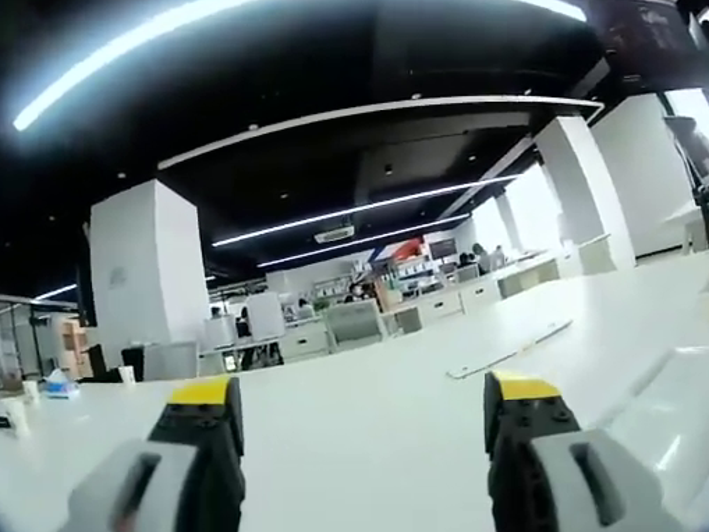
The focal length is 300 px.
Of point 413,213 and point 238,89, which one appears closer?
point 238,89

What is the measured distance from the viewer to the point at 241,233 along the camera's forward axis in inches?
192.42

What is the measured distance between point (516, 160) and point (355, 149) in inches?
133.52

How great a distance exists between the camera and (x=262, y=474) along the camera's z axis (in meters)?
0.277

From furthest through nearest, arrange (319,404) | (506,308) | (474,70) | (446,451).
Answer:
(474,70) > (506,308) > (319,404) > (446,451)

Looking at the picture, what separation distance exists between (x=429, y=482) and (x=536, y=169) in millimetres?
5877

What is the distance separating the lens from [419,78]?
2.571m

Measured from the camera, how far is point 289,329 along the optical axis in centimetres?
247.5

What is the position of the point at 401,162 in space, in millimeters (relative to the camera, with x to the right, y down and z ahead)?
(702, -1528, 4122)

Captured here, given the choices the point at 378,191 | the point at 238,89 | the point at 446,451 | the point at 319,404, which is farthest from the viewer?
the point at 378,191

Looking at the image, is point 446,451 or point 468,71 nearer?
point 446,451

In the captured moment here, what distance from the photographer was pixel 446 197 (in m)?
5.278

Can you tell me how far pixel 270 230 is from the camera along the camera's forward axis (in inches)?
198.52

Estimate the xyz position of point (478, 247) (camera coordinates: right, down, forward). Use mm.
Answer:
(2208, -309, 4912)

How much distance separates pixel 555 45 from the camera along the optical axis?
2.052 metres

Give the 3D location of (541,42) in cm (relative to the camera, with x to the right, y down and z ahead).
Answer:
(209.2, -243.3, 204.1)

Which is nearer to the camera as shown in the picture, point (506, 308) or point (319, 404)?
point (319, 404)

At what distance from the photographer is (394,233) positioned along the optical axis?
531.6cm

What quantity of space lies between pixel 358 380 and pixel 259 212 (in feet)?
13.732

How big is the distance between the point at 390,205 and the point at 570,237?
3182 mm

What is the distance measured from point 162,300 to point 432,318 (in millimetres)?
2471

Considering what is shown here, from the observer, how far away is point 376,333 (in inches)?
85.99

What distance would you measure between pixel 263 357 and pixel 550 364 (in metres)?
4.438
